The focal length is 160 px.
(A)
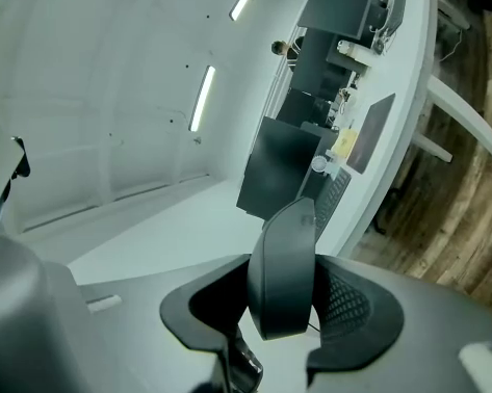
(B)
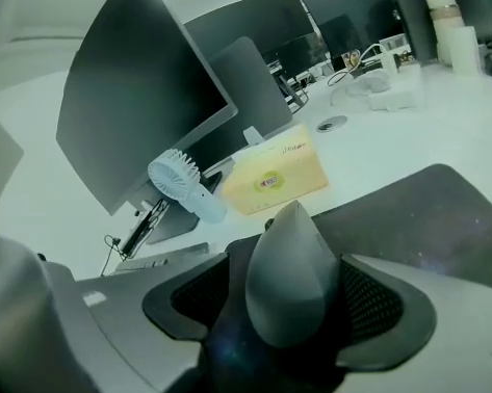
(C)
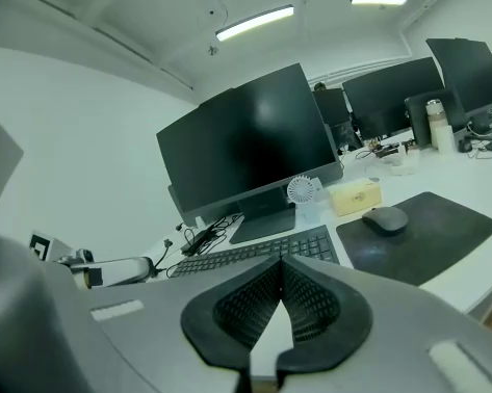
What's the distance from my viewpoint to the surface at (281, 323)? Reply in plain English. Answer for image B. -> It's roughly 64 millimeters from the lens.
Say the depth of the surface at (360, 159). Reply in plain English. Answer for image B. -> The surface at (360, 159) sits about 151 millimeters away.
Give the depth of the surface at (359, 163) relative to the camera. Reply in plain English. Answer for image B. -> 148 millimeters from the camera.
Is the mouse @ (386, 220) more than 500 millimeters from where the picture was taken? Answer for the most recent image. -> Nope.
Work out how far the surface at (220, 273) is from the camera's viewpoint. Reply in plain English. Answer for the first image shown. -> Roughly 73 millimeters from the viewpoint.
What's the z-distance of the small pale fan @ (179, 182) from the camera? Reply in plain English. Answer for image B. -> Estimated at 208 millimeters.
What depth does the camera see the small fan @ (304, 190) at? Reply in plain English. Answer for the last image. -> Maybe 360 millimeters.
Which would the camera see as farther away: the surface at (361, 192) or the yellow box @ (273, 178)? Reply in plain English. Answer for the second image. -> The yellow box @ (273, 178) is further.
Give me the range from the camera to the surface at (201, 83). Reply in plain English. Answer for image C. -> That's 3165 millimeters.
